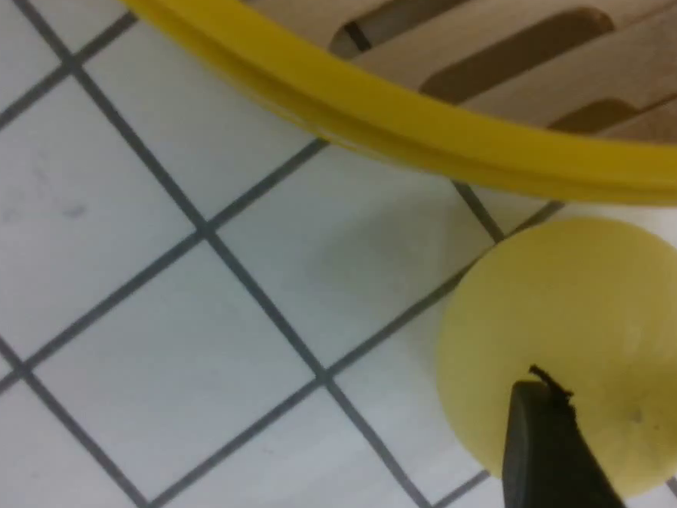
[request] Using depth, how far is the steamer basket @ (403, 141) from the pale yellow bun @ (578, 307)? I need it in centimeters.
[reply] Just about 5.0 cm.
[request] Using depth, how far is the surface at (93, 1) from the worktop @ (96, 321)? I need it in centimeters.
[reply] Just about 6.2 cm.
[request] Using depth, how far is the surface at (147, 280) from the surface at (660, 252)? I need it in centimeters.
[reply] Just about 9.8 cm.
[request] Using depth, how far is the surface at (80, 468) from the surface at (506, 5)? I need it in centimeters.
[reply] Just about 12.4 cm.
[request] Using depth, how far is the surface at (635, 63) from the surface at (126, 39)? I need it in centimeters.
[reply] Just about 9.3 cm.
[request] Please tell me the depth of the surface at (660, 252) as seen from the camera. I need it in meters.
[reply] About 0.117 m from the camera.
